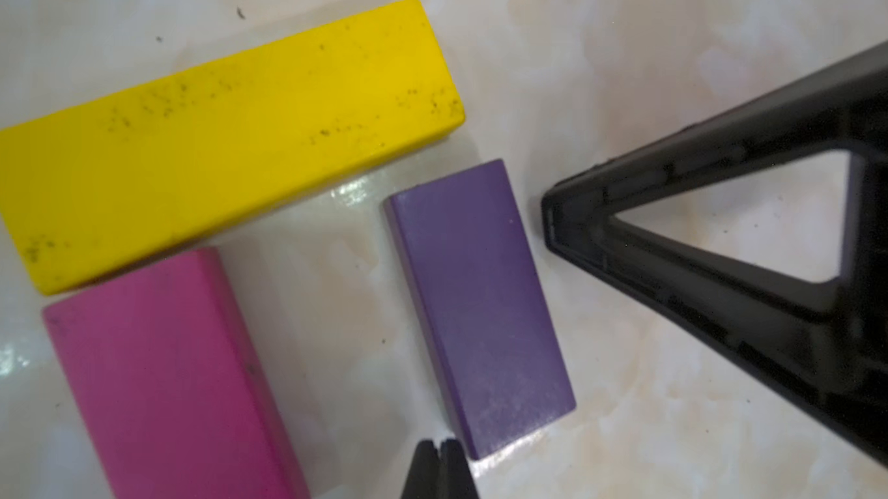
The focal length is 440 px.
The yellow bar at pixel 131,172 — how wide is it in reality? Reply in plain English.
The width across the yellow bar at pixel 131,172 works out to 1.2 in.
